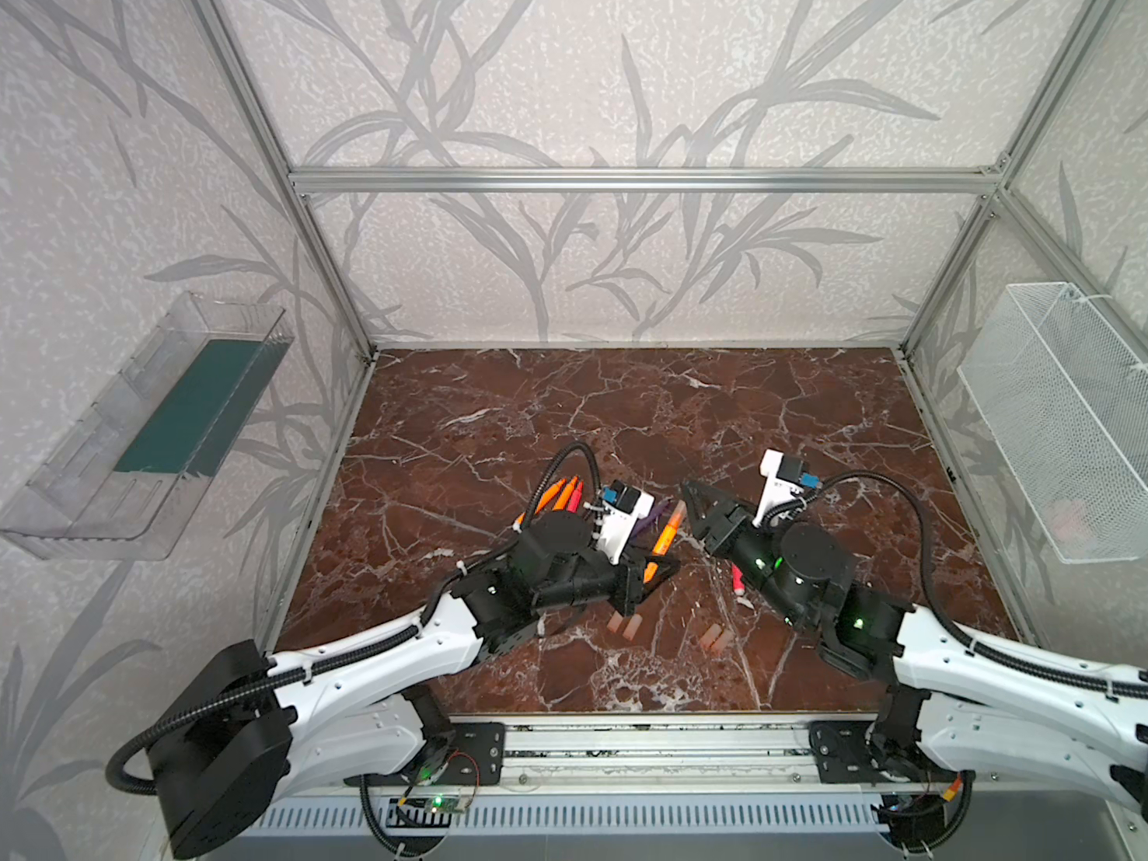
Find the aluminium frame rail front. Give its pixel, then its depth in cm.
(543, 755), 76.1 cm
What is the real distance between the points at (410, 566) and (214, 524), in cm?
27.9
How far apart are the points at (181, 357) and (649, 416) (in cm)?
74.2
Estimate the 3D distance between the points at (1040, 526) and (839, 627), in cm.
38.4
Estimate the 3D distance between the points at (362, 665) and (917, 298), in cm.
118.6
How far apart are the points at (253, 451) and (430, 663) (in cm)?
57.6
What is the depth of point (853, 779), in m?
0.734
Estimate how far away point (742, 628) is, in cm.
86.0
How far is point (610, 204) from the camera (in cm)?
103.0
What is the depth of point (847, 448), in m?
1.076
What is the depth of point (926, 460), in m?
1.059
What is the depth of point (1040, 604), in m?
0.914
